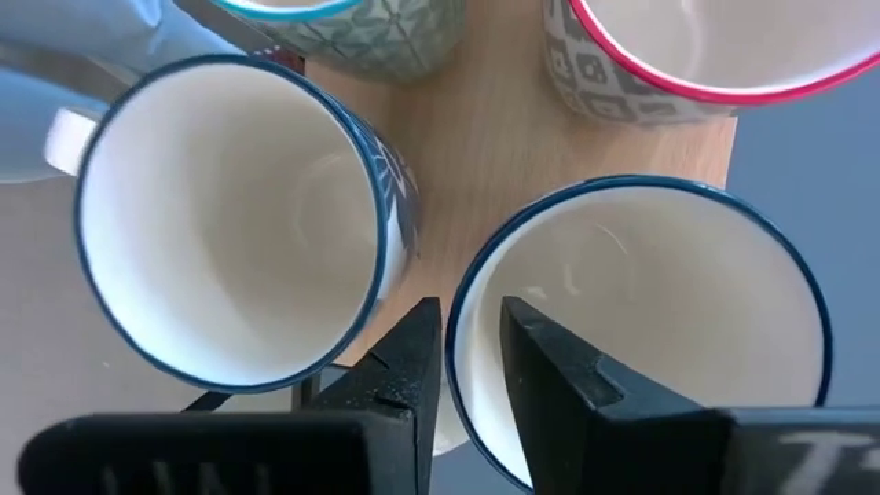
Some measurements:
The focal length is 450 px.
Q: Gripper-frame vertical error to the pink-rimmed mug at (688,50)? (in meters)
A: Up: 0.068 m
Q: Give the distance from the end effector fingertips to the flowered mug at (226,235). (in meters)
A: Approximately 0.101 m
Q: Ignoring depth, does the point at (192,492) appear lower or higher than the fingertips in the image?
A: Lower
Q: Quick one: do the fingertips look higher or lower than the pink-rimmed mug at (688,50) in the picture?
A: Lower
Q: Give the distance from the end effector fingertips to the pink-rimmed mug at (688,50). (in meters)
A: Approximately 0.172 m
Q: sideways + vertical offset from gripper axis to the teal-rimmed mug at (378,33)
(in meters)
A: Left: 0.027 m, up: 0.068 m
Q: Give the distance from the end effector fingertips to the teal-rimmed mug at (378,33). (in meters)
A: Approximately 0.083 m
